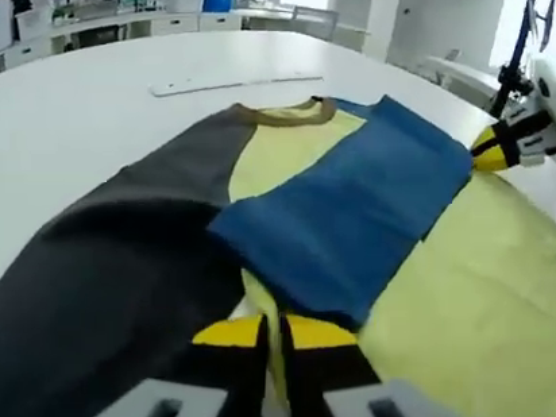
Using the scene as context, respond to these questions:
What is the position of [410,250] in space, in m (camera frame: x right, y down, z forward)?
(0.086, 0.028, 0.171)

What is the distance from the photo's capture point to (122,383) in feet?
0.298

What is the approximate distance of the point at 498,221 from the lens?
21.6 cm

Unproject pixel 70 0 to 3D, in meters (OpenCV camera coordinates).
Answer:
(-3.813, -3.810, 3.126)

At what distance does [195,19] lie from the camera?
6.072 ft

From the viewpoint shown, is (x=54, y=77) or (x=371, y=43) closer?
(x=54, y=77)

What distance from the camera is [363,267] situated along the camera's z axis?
0.498ft

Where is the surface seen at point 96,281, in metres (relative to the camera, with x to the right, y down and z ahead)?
(-0.094, 0.039, 0.124)

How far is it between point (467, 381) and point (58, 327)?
20.9 centimetres

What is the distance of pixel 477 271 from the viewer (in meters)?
0.166

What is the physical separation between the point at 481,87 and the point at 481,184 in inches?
78.94

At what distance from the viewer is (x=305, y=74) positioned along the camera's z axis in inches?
18.41

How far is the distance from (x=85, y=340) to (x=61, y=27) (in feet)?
7.883

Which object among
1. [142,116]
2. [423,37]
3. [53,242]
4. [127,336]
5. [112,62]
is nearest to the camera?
[127,336]

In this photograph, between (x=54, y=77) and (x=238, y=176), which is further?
(x=54, y=77)

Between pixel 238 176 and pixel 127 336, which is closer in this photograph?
pixel 127 336

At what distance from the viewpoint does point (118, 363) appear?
0.097 m

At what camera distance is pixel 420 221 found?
0.634ft

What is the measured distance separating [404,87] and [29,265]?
0.685 m

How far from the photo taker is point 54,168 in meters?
0.191

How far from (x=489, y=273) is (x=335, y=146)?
175 mm

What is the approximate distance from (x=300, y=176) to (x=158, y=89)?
0.851 feet

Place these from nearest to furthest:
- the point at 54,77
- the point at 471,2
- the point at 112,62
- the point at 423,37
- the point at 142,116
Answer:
the point at 142,116, the point at 54,77, the point at 112,62, the point at 471,2, the point at 423,37
